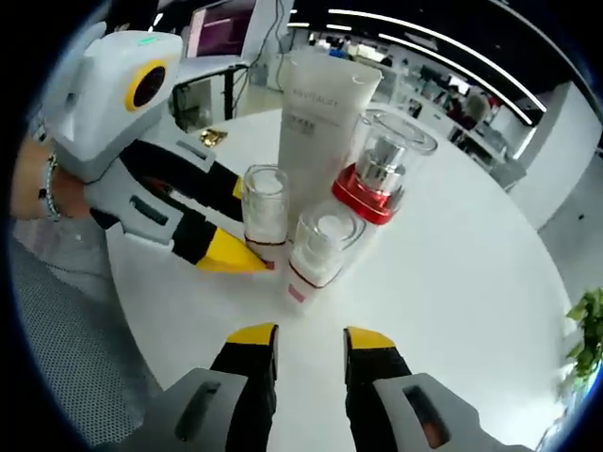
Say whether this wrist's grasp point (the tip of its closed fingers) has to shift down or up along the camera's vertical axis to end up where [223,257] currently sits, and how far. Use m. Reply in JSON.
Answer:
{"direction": "up", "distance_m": 0.043}

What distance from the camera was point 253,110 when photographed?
2.06m

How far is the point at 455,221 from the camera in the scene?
32.6 centimetres

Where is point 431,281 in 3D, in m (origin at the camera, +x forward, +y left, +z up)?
(0.232, -0.160, -0.062)

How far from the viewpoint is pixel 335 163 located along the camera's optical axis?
0.11 meters

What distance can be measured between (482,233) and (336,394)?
44.2 cm

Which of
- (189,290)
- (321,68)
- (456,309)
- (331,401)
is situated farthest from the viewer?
(456,309)

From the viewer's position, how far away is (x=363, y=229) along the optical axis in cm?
9.3

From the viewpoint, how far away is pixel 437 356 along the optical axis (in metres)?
0.17

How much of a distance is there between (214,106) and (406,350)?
2.04m

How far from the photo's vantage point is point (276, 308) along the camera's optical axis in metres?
0.18

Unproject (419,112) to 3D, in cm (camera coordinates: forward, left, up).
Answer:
(169.2, -118.5, 137.7)

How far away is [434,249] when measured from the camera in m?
0.27

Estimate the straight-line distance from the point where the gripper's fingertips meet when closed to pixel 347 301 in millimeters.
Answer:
73

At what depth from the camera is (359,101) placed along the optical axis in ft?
0.27

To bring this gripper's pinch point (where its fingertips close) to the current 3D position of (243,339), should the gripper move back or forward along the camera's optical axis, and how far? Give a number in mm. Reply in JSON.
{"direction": "back", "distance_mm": 46}

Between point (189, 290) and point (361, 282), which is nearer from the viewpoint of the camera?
point (189, 290)

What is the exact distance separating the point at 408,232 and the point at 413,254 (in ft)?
0.13

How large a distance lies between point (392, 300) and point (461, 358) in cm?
13.9

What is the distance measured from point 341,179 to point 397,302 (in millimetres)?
167

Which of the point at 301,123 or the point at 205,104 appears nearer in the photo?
the point at 301,123

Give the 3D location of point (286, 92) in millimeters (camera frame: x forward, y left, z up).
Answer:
(99, 16, 88)

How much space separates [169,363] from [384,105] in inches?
43.39

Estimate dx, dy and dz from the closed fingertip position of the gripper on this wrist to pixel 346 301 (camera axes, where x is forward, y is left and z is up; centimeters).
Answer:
(6.8, -2.2, -1.3)

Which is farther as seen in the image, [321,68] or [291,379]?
[291,379]

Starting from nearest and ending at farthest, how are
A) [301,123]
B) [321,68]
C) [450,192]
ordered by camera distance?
[321,68]
[301,123]
[450,192]

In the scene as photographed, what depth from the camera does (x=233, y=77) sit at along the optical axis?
1.677 ft
